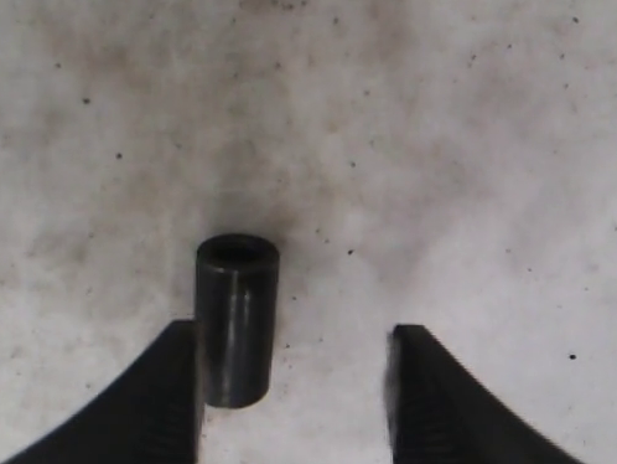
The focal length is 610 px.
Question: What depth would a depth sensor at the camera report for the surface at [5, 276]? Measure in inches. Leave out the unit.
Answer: 5.1

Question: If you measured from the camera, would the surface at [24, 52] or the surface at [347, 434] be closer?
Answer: surface at [24, 52]

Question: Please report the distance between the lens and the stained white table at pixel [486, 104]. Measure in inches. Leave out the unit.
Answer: 5.2

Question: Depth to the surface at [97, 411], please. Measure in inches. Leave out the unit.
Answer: 3.3

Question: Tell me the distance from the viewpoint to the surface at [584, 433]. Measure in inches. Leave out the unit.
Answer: 7.1

